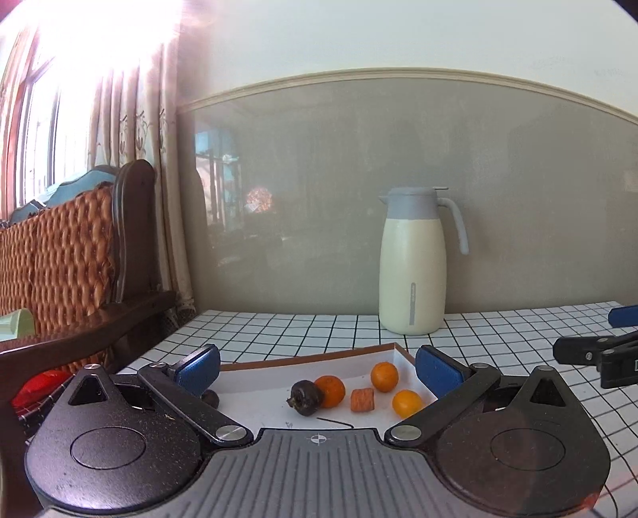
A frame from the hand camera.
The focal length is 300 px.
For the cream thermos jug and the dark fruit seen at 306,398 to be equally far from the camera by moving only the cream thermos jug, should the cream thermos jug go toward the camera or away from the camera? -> Toward the camera
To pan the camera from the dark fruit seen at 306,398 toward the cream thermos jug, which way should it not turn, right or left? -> Left
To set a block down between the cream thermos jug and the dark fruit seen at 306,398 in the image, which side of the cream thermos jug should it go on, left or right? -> Left
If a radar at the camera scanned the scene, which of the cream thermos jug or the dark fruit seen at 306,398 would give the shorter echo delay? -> The dark fruit
